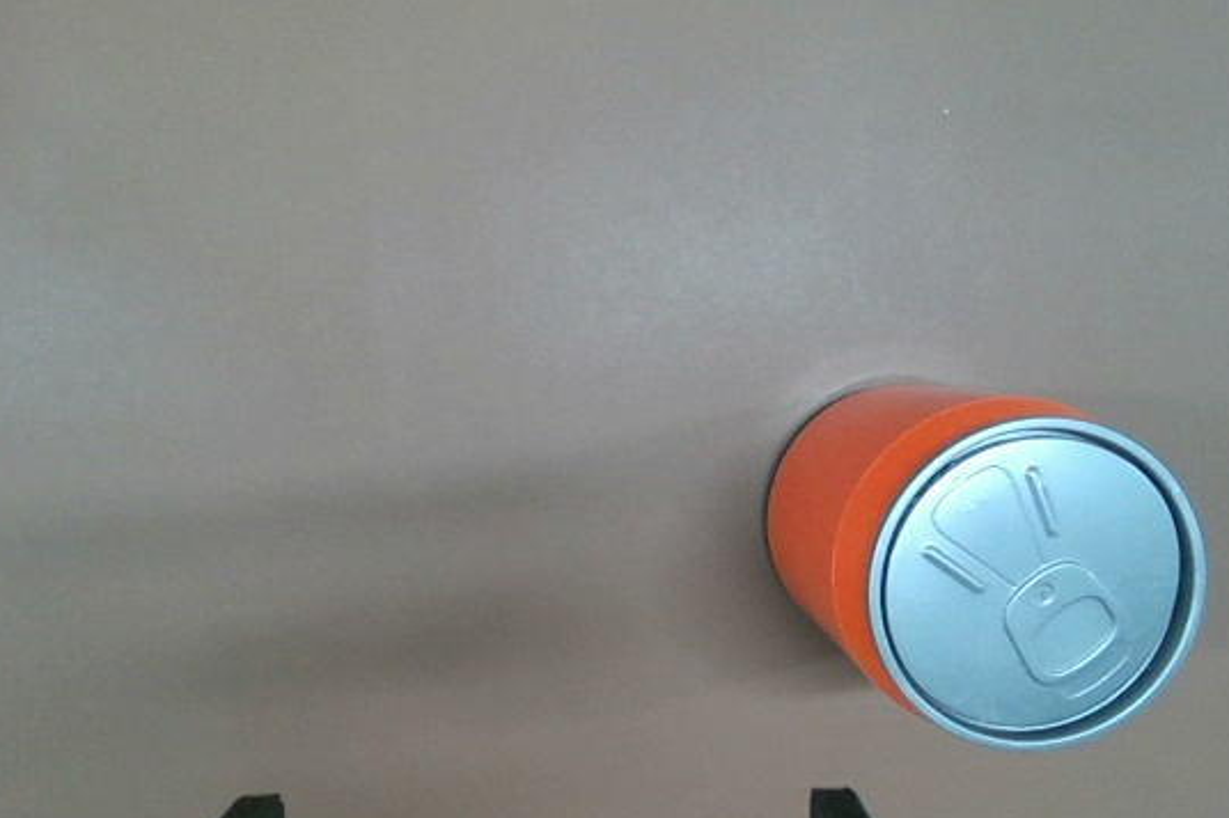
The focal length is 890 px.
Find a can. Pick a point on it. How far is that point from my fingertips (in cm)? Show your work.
Where the fingertips would meet: at (550, 803), depth ≈ 16.4 cm
Can: at (998, 555), depth ≈ 42.5 cm
Ahead = object depth - fingertip depth = 42.5 - 16.4 = 26.1 cm
Right of the fingertips ≈ 19.8 cm
Down from the fingertips ≈ -2.3 cm
Straight-line distance = √(ahead² + right² + down²) = √(26.1² + 19.8² + (-2.3)²) = 32.8 cm
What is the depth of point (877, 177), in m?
0.60
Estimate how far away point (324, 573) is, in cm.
62.7
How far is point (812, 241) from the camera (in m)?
0.60
